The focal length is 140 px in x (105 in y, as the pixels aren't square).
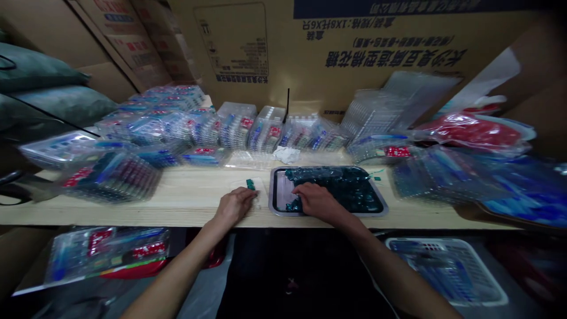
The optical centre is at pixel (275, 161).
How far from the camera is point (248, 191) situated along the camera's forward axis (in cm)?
37.6

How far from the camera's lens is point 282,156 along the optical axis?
48.8cm

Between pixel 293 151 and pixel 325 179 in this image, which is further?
pixel 293 151

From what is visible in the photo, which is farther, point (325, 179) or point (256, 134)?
point (256, 134)

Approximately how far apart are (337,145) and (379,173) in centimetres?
18.4

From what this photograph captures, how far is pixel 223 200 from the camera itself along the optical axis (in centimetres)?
33.5

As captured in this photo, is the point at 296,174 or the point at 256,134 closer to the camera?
the point at 296,174

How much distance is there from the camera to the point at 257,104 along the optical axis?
0.67 metres

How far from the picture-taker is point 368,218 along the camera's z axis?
0.35 metres

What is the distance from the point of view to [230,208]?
1.050 feet

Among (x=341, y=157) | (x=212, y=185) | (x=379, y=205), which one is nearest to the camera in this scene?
(x=379, y=205)

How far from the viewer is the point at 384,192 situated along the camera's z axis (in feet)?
1.36

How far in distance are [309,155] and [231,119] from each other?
0.33 meters

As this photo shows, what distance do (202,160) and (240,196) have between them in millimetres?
260

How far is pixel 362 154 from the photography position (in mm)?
446

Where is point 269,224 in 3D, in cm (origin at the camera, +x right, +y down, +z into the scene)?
(-1.6, 21.0, 35.4)

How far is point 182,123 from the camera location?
1.878 feet

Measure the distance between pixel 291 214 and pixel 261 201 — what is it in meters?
0.10

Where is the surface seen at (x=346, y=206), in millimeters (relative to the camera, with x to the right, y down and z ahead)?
(189, 159, 375)

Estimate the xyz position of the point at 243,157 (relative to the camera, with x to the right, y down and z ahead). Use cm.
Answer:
(-13.5, -2.4, 60.0)

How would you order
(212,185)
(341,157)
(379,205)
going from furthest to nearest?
1. (341,157)
2. (212,185)
3. (379,205)

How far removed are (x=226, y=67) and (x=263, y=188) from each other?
2.126ft

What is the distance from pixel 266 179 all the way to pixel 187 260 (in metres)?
0.29
